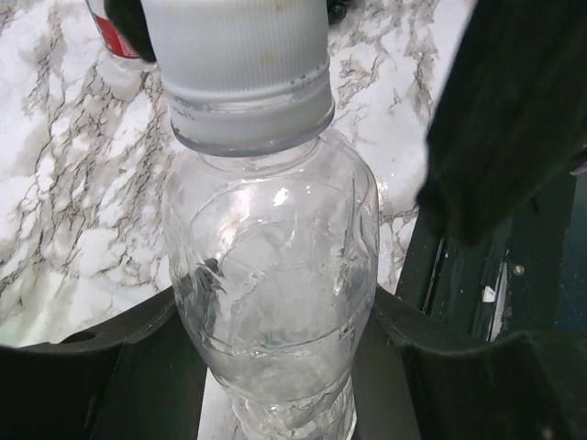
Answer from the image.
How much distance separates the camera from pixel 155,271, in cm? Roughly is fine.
Somewhere near 30 cm.
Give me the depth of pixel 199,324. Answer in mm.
87 mm or so.
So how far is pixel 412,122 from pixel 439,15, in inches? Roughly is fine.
Close to 7 in.
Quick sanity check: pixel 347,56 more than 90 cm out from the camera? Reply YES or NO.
NO.
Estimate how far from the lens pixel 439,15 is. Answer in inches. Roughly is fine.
Pixel 439,15 sits about 18 in away.
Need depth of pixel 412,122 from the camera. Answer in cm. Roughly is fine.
About 39 cm.
